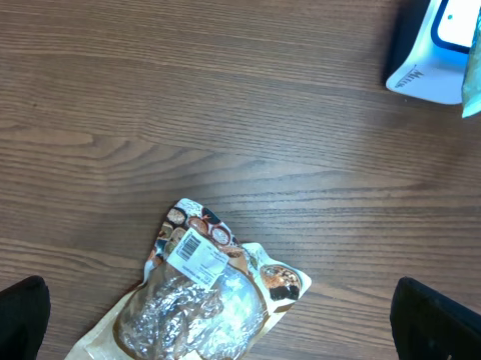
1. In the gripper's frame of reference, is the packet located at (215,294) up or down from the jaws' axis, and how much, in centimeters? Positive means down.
15.9
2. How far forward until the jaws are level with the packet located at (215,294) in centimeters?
15.8
